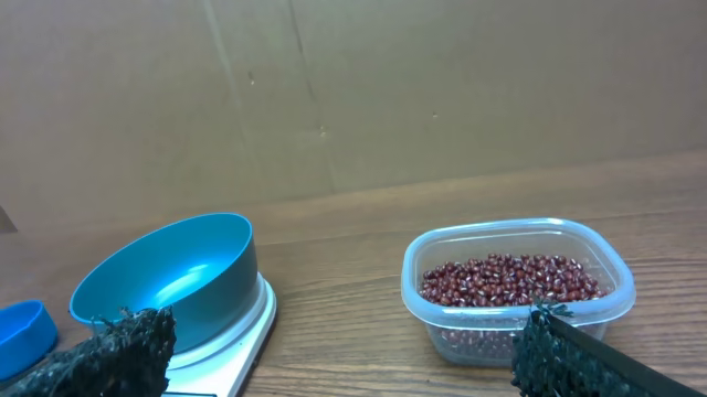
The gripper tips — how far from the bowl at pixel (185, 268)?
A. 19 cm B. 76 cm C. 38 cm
C
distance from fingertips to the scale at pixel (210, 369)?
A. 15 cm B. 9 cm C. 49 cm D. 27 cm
D
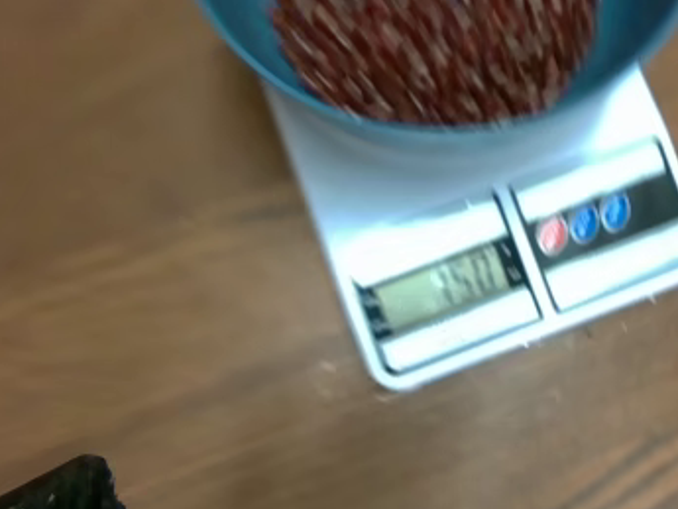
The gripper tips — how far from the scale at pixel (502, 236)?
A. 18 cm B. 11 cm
A
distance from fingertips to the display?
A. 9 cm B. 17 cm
B
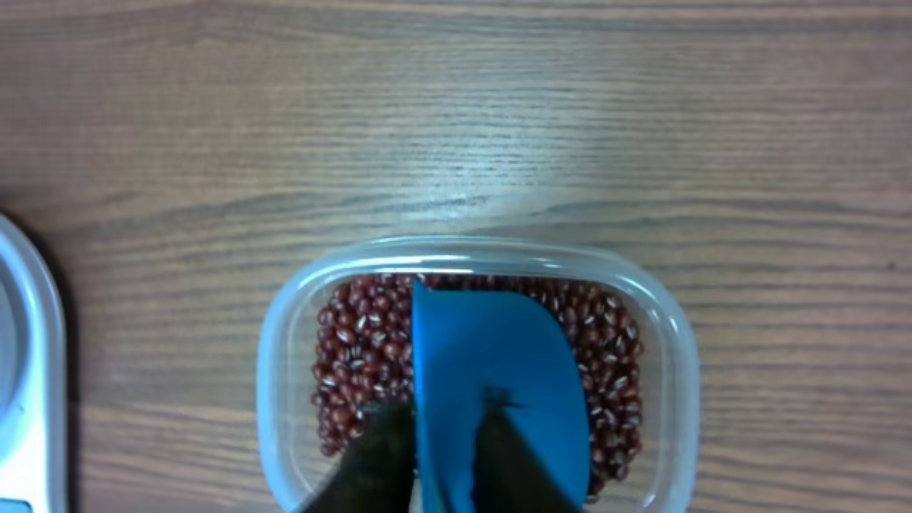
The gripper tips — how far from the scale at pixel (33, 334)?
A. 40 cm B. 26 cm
B
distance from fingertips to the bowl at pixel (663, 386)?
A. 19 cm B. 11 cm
B
